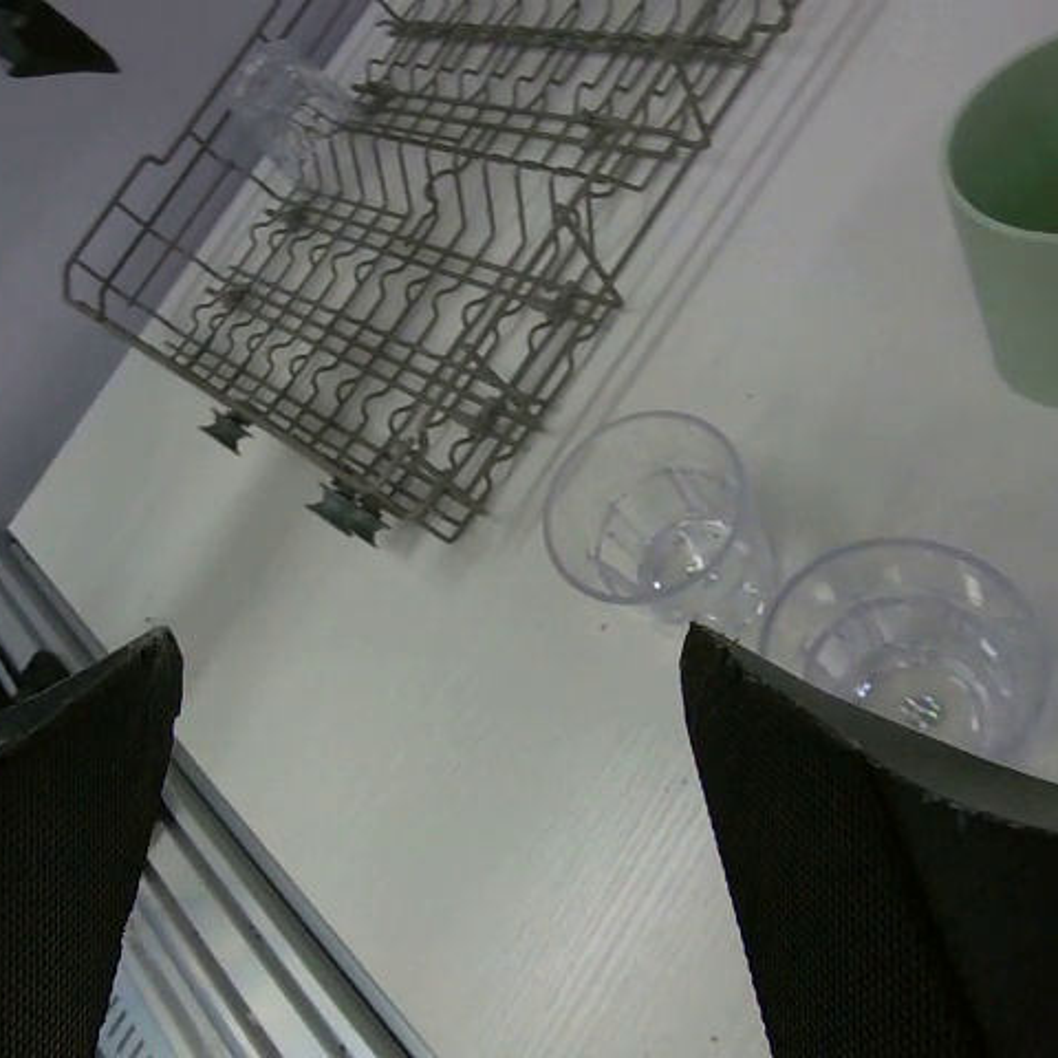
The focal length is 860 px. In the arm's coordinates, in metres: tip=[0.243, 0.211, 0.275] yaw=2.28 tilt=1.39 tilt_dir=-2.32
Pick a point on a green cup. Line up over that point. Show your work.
Green cup: pixel (1048, 144)
Where the gripper would land: (763, 844)
Error right in the picture ≈ 0.159 m
Error up in the picture ≈ 0.214 m
Picture right, in the arm's axes = (cos(yaw), sin(yaw)) = (cos(2.28), sin(2.28)) = (-0.651, 0.759)
Picture up, in the arm's axes = (-sin(yaw), cos(yaw)) = (-0.759, -0.651)
Move = error right × picture right + error up × picture up = 0.159 × (-0.651, 0.759) + 0.214 × (-0.759, -0.651) = (-0.266, -0.019) m
Goal = tip + move = (0.243, 0.211) + (-0.266, -0.019) = (-0.023, 0.192) m
Length of the move = √((-0.266)² + (-0.019)²) = 0.267 m
Lined up before the move (within 0.02 m)? 0.267 ≥ 0.02, so no
